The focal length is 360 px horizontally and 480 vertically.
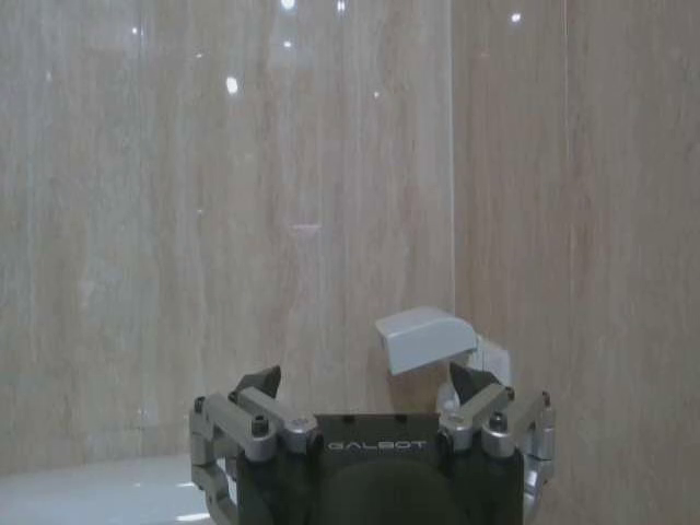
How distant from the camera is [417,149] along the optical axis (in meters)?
0.514

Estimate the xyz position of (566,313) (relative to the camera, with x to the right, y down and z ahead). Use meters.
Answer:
(0.224, 0.036, 0.372)

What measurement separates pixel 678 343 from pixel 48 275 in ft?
2.200

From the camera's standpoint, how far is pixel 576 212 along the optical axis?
36.4 centimetres

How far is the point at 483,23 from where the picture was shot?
0.520 meters

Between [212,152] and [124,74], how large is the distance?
0.145 meters

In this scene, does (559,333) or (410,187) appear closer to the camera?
(559,333)

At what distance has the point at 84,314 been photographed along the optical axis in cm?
45.3

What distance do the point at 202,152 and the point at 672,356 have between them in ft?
1.734

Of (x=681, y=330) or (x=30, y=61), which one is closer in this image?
(x=681, y=330)

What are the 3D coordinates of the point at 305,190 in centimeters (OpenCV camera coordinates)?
(-6.6, -8.0, 49.2)

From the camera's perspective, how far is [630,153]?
303 mm

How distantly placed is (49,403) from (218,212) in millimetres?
273

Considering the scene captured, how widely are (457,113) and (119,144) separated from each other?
47.5 centimetres

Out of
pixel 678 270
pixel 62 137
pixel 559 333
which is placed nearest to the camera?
pixel 678 270

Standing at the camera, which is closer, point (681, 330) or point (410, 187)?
point (681, 330)

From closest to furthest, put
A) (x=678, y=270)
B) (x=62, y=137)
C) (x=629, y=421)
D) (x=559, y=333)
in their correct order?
1. (x=678, y=270)
2. (x=629, y=421)
3. (x=559, y=333)
4. (x=62, y=137)

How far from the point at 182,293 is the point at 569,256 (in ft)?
1.526

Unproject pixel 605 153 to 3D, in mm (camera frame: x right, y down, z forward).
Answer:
(234, -80, 328)

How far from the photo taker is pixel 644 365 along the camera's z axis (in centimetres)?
29.8

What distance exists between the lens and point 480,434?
129mm

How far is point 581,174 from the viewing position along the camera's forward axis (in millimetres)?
356

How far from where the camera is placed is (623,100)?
0.306 metres
